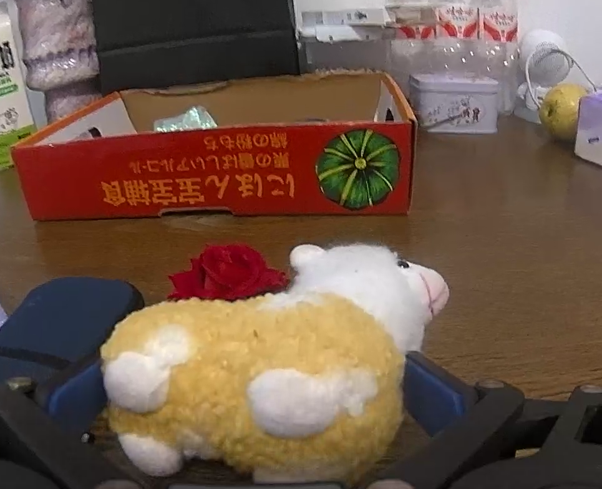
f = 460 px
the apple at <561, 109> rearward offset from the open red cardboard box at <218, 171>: 0.131 m
